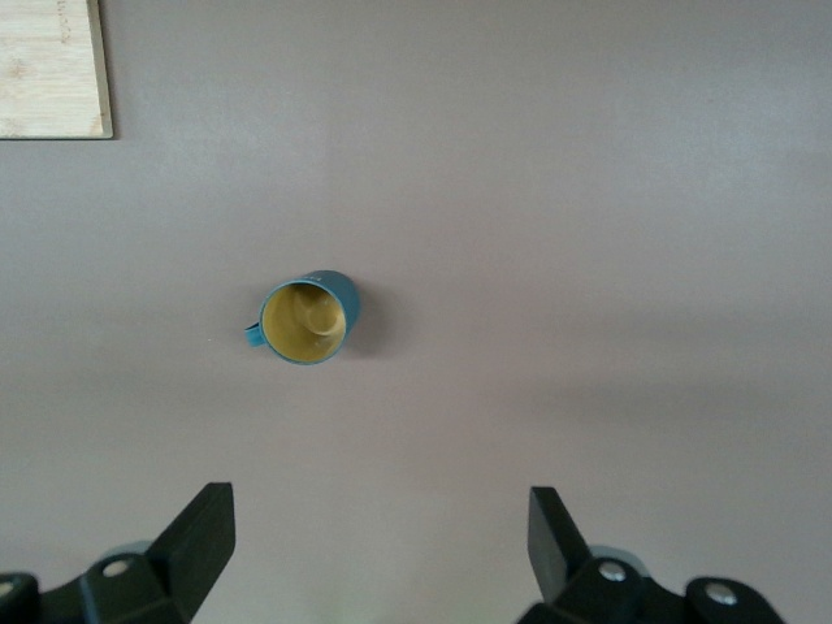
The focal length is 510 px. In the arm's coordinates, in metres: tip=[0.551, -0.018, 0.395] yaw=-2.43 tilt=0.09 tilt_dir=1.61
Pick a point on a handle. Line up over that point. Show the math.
Handle: at (255, 337)
Going straight down, the gripper lands at: (426, 300)
Offset right in the image ~ -0.175 m
Offset up in the image ~ -0.029 m
Image right, in the arm's axes = (cos(yaw), sin(yaw)) = (cos(-2.43), sin(-2.43)) = (-0.757, -0.653)
Image up, in the arm's axes = (-sin(yaw), cos(yaw)) = (0.653, -0.757)
Move = offset right * image right + offset up * image up = -0.175 * (-0.757, -0.653) + (-0.029) * (0.653, -0.757) = (0.114, 0.136) m
New position = tip + move = (0.551, -0.018) + (0.114, 0.136) = (0.665, 0.118) m
Distance to move = sqrt(0.114**2 + 0.136**2) = 0.177 m
Lined up before the move (within 0.02 m)? 0.177 >= 0.02, so no
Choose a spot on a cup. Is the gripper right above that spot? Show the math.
Cup: at (310, 312)
Going straight down, the gripper lands at: (426, 300)
Offset right in the image ~ -0.131 m
Offset up in the image ~ -0.013 m
Image right, in the arm's axes = (cos(yaw), sin(yaw)) = (cos(-2.43), sin(-2.43)) = (-0.757, -0.653)
Image up, in the arm's axes = (-sin(yaw), cos(yaw)) = (0.653, -0.757)
Move = offset right * image right + offset up * image up = -0.131 * (-0.757, -0.653) + (-0.013) * (0.653, -0.757) = (0.091, 0.095) m
New position = tip + move = (0.551, -0.018) + (0.091, 0.095) = (0.642, 0.077) m
Distance to move = sqrt(0.091**2 + 0.095**2) = 0.132 m
Lined up (within 0.02 m)? 0.132 >= 0.02, so no
